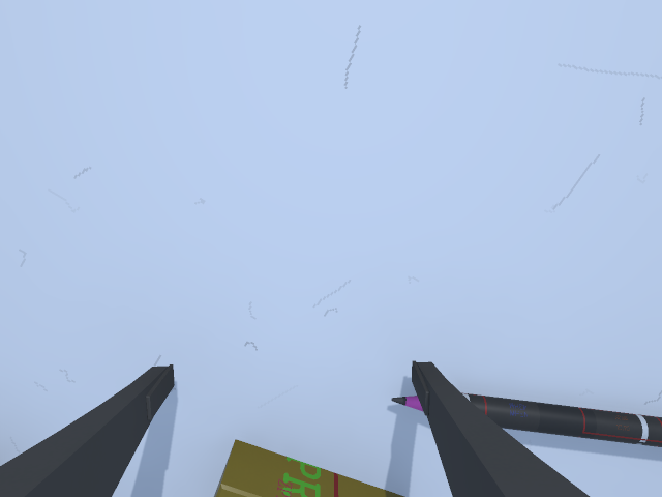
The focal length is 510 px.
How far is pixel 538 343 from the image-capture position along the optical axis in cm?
15.8

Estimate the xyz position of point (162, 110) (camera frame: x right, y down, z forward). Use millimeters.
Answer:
(-47, -39, 144)

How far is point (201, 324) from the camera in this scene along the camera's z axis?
15.6 centimetres

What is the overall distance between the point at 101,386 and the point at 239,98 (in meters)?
0.098

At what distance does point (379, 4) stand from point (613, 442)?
15.2 cm

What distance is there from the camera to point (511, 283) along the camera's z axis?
15.4 centimetres

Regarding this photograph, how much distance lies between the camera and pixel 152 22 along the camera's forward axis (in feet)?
0.460

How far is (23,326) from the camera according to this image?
15.6 cm

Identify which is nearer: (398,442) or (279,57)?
(279,57)

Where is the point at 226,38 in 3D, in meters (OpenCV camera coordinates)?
(-0.029, -0.058, 0.141)

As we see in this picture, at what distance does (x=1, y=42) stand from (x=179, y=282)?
82 millimetres

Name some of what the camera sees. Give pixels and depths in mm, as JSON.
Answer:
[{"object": "pen", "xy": [563, 419], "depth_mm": 153}]

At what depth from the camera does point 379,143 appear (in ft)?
0.480

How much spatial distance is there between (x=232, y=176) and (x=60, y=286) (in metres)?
0.062

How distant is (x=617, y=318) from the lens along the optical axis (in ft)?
0.513

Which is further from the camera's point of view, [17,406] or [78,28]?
[17,406]

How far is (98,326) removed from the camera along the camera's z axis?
0.156 metres
